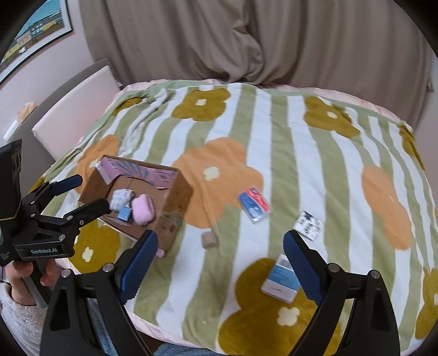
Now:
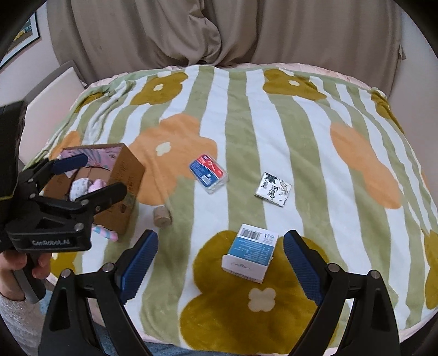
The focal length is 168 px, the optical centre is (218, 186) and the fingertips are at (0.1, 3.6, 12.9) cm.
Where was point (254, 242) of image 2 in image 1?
[289, 270]
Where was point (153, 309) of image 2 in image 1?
[196, 320]
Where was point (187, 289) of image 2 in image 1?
[228, 304]
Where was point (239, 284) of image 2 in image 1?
[272, 303]
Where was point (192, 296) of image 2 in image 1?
[233, 311]
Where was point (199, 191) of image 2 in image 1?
[245, 220]
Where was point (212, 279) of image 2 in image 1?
[251, 298]
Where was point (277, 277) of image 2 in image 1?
[302, 300]
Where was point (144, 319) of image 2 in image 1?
[186, 327]
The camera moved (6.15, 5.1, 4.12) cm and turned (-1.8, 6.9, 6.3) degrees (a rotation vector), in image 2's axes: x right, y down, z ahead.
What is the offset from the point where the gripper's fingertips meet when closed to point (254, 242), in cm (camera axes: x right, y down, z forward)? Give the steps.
In image 1: (289, 270)
Lens distortion: too large to triangulate
Depth by eye ≈ 24.5 cm
Right of the camera ≈ 5.6 cm
Down from the camera ≈ 8.7 cm
From the fingertips = (right, down, depth) - fingertips = (5.6, 8.7, 24.5) - (0.1, 3.6, 12.9) = (5.5, 5.1, 11.6) cm
Is that point where the fingertips would close? no
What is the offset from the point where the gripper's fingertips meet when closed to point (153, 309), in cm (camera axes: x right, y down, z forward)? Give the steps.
In image 1: (196, 320)
Lens distortion: too large to triangulate
Depth by eye ≈ 20.4 cm
Right of the camera ≈ -10.6 cm
Down from the camera ≈ 20.3 cm
From the fingertips = (right, down, depth) - fingertips = (-10.6, 20.3, 20.4) - (0.1, 3.6, 12.9) = (-10.7, 16.7, 7.5) cm
Is that point where the fingertips would close? no
